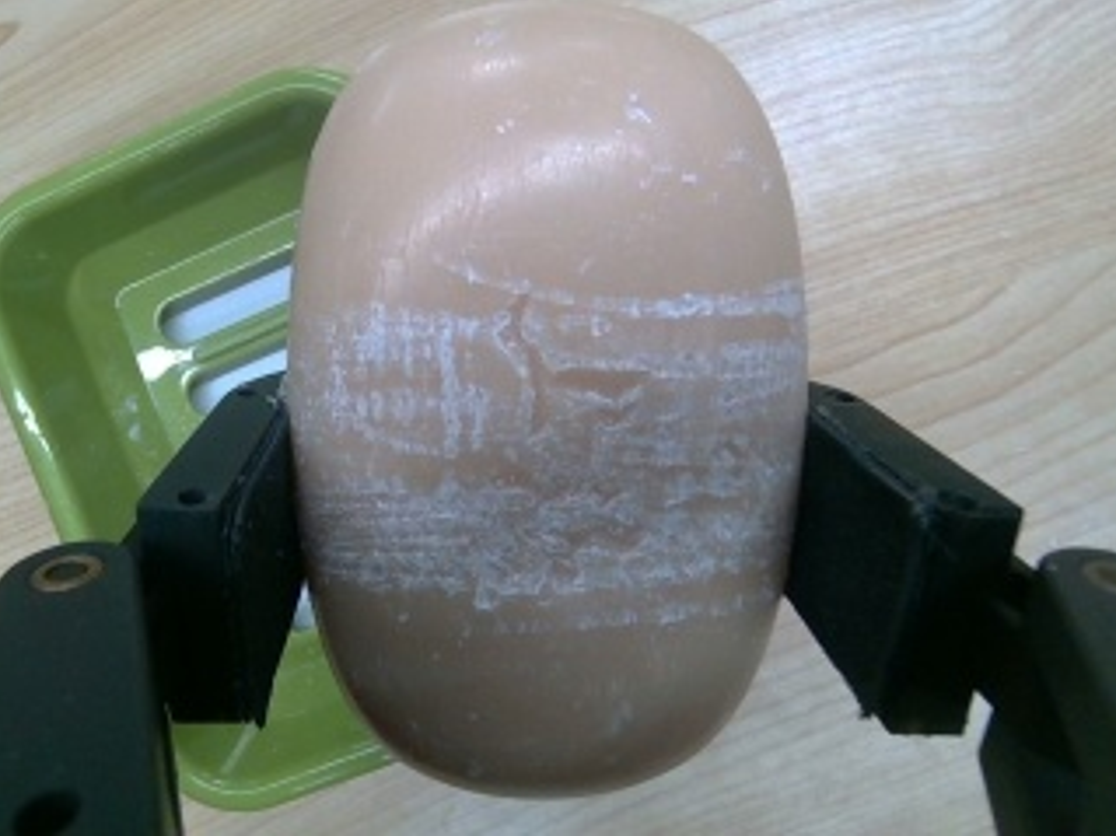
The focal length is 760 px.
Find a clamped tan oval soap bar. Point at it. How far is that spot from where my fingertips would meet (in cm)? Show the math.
Where the fingertips would meet: at (526, 430), depth: about 11.2 cm
Clamped tan oval soap bar: at (547, 386), depth: about 7.2 cm
Forward = object depth - fingertip depth = 7.2 - 11.2 = -4.0 cm
Right of the fingertips: about -0.1 cm
Down from the fingertips: about -0.5 cm
Total distance = sqrt(forward^2 + right^2 + down^2) = sqrt((-4.0)^2 + (-0.1)^2 + (-0.5)^2) = 4.0 cm
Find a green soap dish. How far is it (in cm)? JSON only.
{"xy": [131, 253], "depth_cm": 17.0}
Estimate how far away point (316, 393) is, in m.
0.078
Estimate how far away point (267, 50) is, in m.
0.179
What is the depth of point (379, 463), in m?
0.076
